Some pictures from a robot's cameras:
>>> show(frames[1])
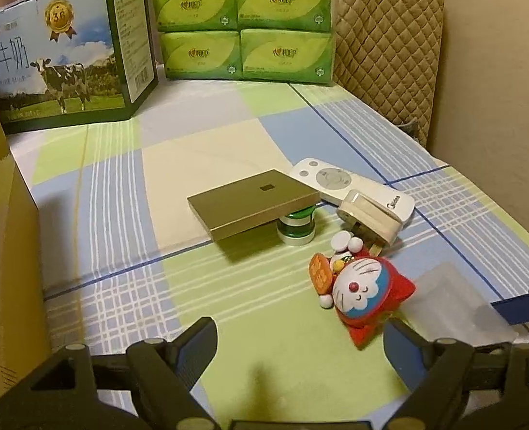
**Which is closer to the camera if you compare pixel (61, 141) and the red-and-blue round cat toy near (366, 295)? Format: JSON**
{"result": "red-and-blue round cat toy near (366, 295)"}

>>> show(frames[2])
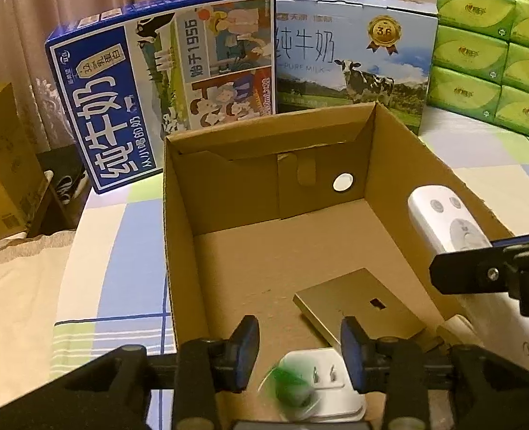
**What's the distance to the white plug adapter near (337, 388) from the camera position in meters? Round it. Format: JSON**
{"result_m": 0.23}

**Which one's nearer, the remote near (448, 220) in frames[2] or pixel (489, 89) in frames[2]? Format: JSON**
{"result": "remote near (448, 220) in frames[2]"}

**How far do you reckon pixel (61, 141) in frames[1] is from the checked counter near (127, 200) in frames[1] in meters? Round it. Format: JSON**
{"result_m": 0.20}

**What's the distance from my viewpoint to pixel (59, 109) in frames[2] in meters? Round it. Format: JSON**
{"result_m": 1.38}

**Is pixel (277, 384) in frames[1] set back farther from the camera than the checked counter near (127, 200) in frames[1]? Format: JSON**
{"result": false}

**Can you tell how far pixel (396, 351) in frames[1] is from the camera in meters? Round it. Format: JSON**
{"result_m": 0.12}

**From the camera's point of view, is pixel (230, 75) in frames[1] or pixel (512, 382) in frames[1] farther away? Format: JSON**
{"result": "pixel (230, 75) in frames[1]"}

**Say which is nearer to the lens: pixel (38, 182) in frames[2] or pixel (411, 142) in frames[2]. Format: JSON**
{"result": "pixel (411, 142) in frames[2]"}

